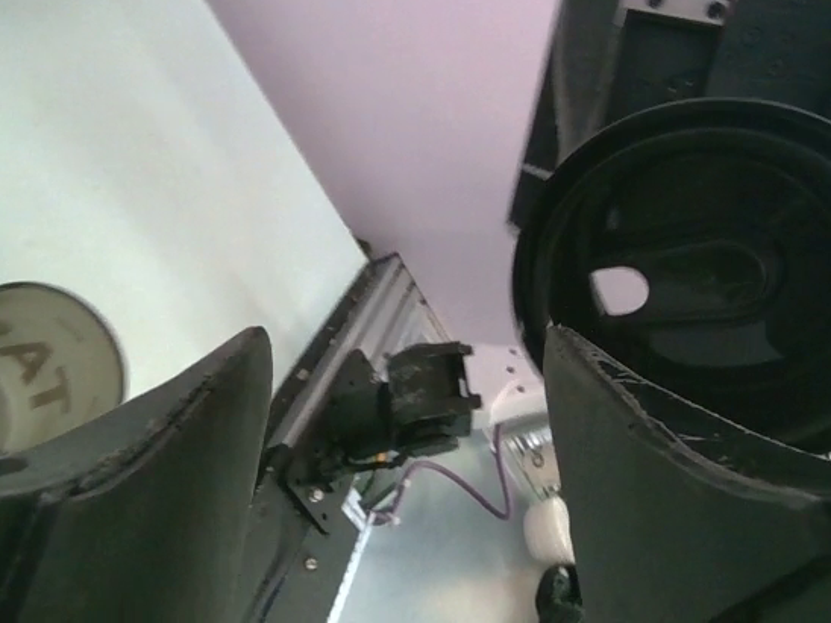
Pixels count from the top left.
- Sideways adjustment for the black round lid?
- 7.5 cm to the right
- How far in the gripper's pointing direction does the black round lid lie beyond the fingertips?
- About 1.5 cm
